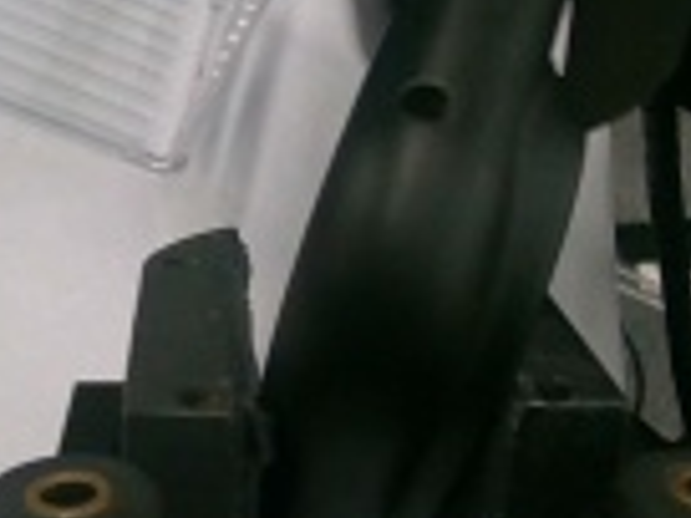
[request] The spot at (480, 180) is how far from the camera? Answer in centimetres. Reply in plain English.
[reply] From where the picture was taken, the spot at (480, 180) is about 8.3 cm away.
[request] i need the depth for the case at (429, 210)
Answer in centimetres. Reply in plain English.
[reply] The distance from the camera to the case at (429, 210) is 8.1 cm.
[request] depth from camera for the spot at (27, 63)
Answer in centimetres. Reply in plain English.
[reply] The camera sees the spot at (27, 63) at a depth of 31.6 cm.
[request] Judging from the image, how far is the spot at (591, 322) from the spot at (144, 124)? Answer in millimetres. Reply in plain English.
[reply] As the crow flies, the spot at (591, 322) to the spot at (144, 124) is 155 mm.
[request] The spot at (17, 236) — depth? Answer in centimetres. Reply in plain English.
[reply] From the viewpoint of this photo, the spot at (17, 236) is 27.9 cm away.
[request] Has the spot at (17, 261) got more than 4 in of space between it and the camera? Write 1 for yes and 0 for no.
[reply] 1
